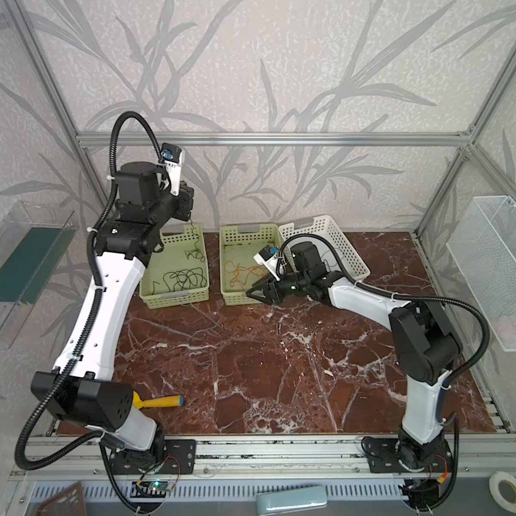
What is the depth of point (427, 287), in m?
1.079
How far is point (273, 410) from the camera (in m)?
0.824
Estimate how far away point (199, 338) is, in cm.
95.2
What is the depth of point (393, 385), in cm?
86.7
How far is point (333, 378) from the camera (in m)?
0.879
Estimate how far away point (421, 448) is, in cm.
63.6
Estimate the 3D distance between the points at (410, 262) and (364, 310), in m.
0.626
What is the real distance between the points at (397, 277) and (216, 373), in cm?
69.7
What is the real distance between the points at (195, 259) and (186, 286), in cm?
10.4
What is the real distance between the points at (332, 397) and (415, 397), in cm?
28.8
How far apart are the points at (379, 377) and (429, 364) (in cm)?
40.6
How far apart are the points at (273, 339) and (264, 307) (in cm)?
11.4
